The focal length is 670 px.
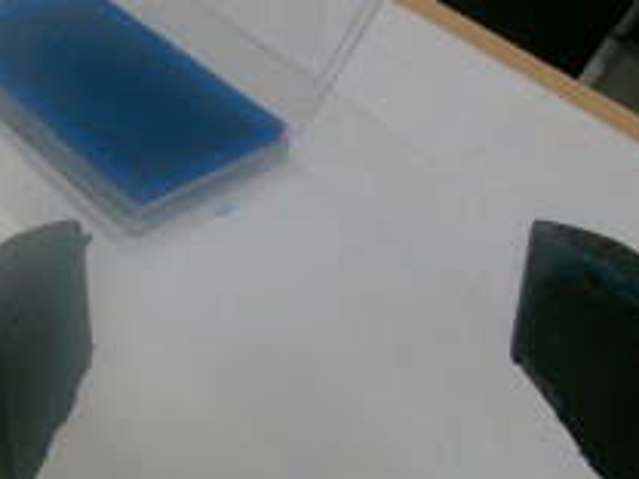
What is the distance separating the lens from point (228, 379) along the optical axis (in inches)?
7.78

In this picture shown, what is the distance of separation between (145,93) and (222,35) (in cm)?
5.1

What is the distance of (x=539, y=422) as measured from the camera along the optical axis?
0.23 m

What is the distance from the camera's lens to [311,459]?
0.19m

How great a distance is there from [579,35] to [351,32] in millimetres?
1560

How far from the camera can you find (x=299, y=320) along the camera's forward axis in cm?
22.4

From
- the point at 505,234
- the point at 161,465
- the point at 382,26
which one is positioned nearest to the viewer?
the point at 161,465

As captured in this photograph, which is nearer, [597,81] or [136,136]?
[136,136]

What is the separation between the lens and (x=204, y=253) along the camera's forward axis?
0.763 feet

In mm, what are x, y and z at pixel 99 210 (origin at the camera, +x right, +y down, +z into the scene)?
(-78, -10, 230)

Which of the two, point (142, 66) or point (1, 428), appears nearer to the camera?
point (1, 428)

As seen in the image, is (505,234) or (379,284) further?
(505,234)

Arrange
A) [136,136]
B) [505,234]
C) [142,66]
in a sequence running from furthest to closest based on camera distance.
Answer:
[505,234], [142,66], [136,136]

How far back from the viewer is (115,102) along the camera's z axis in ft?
0.83

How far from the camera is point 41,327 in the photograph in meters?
0.08

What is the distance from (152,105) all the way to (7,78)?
55 mm

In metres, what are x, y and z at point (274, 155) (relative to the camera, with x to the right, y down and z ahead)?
(-0.019, -0.035, 0.280)

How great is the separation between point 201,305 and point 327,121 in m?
0.14

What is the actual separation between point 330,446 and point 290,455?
13 mm

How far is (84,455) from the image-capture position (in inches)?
6.50

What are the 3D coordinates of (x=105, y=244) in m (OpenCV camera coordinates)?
(-0.072, 0.001, 0.220)

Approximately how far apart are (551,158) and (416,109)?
0.08 meters

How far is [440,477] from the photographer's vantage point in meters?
0.20
